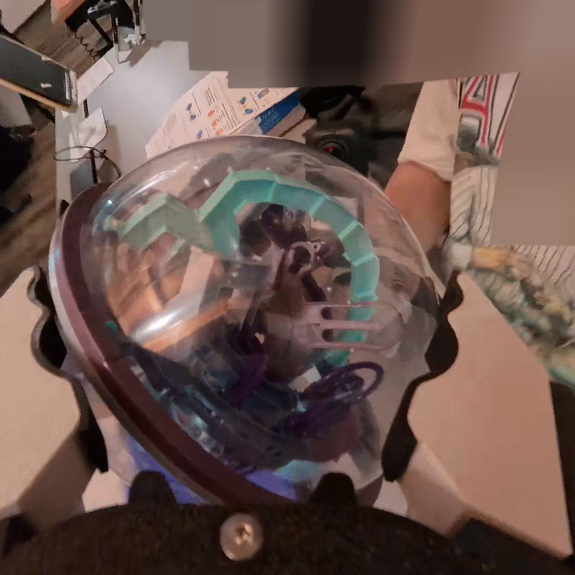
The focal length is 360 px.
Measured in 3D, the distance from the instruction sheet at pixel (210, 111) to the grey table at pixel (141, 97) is 485 mm.
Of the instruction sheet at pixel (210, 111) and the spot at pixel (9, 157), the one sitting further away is the spot at pixel (9, 157).
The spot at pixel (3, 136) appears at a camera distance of 3322 mm.
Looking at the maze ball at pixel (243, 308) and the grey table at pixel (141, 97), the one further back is the grey table.
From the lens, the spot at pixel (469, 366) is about 89 mm away.
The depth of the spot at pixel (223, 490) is 88 mm.
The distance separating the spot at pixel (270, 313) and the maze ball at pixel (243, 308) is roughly 9 mm.
